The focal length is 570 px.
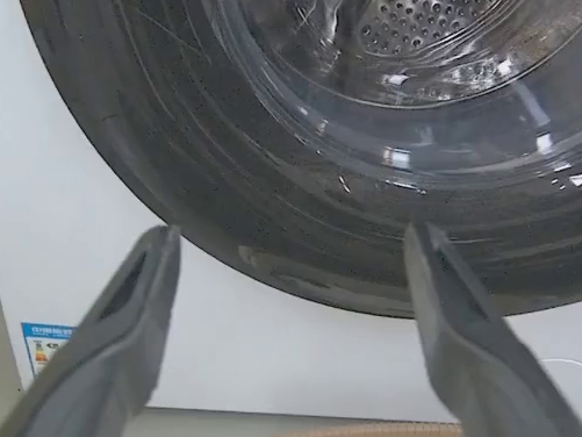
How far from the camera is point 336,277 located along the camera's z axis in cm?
41.2

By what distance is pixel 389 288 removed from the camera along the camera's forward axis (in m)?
0.417

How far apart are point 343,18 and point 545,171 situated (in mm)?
180

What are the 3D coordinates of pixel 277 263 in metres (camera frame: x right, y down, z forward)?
(-0.010, 0.032, 0.404)

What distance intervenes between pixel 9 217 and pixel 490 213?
350 mm

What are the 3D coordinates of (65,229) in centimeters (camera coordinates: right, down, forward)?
(-16.8, 0.9, 43.0)

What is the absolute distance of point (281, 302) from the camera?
1.576ft

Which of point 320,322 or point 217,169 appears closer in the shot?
point 217,169

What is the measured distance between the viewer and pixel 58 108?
370 mm

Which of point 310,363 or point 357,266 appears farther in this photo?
point 310,363

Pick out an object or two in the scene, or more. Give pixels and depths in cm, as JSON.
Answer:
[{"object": "steel drum", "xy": [447, 2], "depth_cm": 39.0}, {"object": "big white front-loading washing machine", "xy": [30, 201], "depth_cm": 41.5}]

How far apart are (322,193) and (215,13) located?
0.135 meters

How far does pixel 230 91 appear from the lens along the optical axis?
359 millimetres

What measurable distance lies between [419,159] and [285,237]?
11.4 cm

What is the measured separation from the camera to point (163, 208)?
0.378 meters

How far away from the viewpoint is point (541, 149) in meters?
0.405

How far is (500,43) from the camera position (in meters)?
0.404
